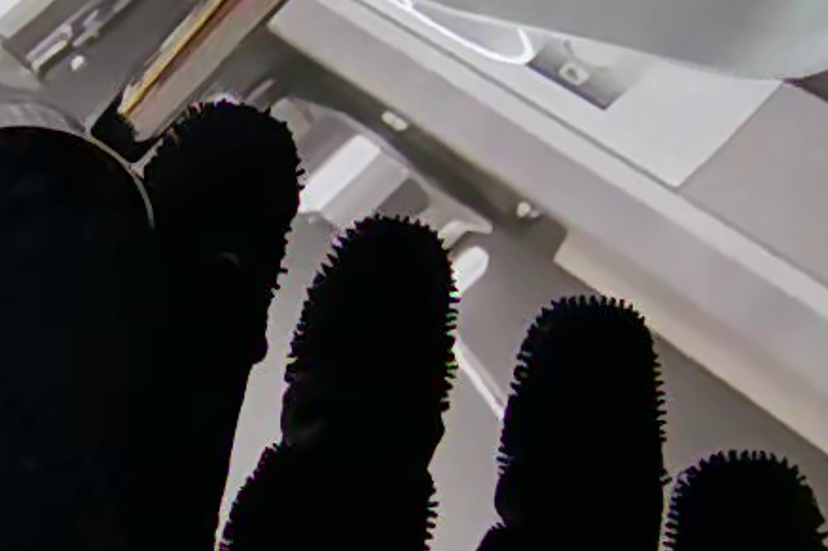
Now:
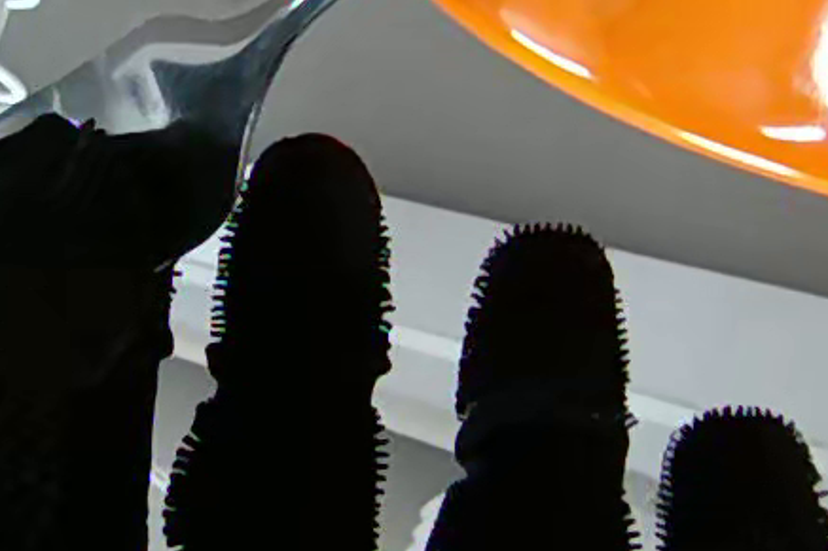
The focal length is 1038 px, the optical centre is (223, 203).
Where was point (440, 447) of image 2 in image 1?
out of view
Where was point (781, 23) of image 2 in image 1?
out of view
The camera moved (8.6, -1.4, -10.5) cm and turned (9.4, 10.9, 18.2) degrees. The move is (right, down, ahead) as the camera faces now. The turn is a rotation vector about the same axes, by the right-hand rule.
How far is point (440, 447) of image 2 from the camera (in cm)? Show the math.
Same point in image 1: out of view, so can't triangulate
Depth by eye ≈ 40.9 cm
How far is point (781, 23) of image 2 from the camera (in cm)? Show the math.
Same point in image 1: out of view, so can't triangulate
Depth by eye ≈ 15.9 cm
